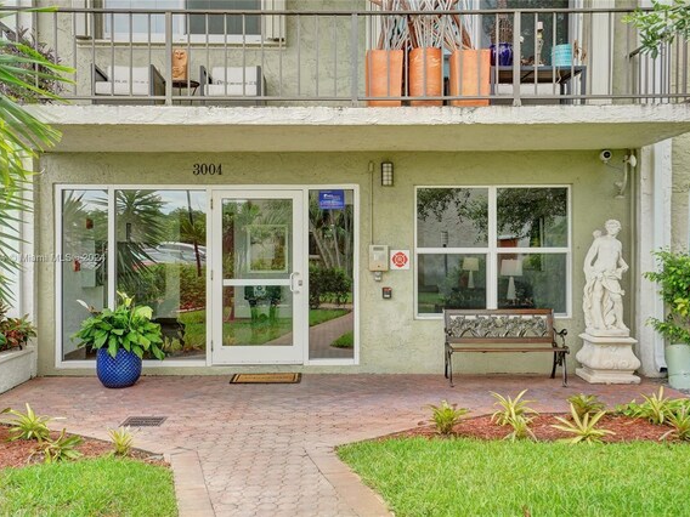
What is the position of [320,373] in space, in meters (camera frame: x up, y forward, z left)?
(-1.58, 7.92, 0.34)

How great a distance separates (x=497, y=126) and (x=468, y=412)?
3.10m

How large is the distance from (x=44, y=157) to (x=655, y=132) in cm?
778

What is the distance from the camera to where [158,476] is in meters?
4.09

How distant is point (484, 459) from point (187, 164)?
5562 mm

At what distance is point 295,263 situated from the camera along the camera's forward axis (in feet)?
26.2

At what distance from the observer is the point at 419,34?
687cm

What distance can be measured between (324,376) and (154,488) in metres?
4.03

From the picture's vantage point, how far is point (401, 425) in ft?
18.0

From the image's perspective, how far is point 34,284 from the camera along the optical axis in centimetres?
769

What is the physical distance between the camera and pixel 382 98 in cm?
617

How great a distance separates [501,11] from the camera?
20.6ft

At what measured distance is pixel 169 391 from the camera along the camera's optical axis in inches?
276

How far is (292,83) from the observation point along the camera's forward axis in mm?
7856

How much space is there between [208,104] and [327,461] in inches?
196

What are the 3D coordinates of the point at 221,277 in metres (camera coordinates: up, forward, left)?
(-0.26, 7.97, 1.71)

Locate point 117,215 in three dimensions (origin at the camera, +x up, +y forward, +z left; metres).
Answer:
(0.60, 7.92, 3.15)

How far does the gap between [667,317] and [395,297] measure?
3.56m
